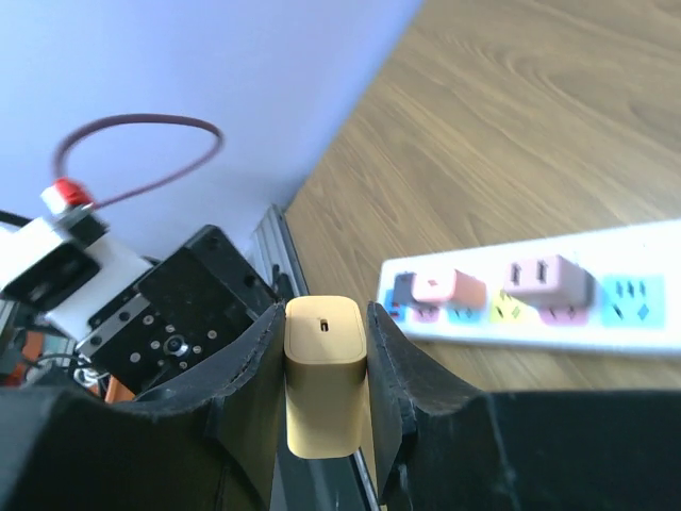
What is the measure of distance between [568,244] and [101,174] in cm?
71.3

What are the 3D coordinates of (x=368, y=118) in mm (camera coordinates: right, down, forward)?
(40, -212, 637)

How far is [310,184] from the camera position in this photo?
0.73 m

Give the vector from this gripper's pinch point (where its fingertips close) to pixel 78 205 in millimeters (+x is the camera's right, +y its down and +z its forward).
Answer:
(-146, -49, 89)

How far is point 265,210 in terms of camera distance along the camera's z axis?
83.8cm

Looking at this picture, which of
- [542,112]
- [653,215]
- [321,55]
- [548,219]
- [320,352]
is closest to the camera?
[320,352]

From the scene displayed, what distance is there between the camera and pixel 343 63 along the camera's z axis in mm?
697

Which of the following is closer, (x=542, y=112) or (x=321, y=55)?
(x=542, y=112)

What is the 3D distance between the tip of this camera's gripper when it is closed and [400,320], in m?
0.27

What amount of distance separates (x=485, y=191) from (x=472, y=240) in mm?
50

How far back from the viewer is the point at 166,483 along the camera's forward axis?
2.09 inches

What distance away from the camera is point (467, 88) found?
1.572 feet

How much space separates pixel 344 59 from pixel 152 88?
30.8cm

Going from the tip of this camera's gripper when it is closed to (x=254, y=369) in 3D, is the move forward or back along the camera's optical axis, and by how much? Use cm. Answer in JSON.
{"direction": "back", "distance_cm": 6.0}

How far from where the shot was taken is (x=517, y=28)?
1.454 feet

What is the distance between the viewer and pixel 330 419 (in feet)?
0.46

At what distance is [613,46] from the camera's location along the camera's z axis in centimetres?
34.8

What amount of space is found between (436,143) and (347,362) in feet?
1.36

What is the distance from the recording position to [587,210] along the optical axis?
0.32m

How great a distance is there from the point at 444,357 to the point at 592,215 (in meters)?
0.17

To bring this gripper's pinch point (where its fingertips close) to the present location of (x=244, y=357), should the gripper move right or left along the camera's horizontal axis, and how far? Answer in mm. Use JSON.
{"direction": "left", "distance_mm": 17}

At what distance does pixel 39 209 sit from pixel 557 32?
0.80 meters

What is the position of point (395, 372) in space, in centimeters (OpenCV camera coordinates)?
(1.1, 2.3, 8.5)

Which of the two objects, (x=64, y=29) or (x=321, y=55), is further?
(x=321, y=55)

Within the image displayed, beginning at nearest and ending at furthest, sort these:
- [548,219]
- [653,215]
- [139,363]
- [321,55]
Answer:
[139,363] < [653,215] < [548,219] < [321,55]

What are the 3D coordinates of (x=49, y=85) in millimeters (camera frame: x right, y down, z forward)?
(-427, -252, 606)

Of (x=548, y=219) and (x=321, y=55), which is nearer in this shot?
(x=548, y=219)
